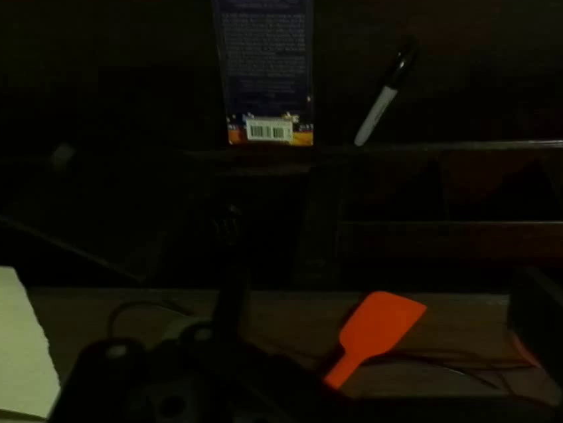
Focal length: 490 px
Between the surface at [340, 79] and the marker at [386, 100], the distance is 6 centimeters.
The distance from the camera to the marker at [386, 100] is 57 centimeters.
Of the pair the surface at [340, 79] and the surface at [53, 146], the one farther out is the surface at [53, 146].
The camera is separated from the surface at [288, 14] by 51 centimeters.
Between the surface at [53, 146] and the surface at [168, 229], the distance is 27 centimeters.
